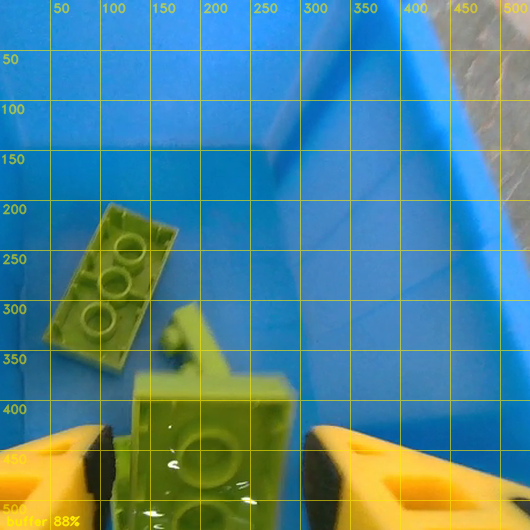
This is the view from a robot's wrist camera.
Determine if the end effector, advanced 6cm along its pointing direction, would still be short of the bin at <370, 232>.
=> Yes
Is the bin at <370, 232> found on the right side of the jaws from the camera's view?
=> Yes
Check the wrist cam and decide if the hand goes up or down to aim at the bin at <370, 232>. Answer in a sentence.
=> That's a move up.
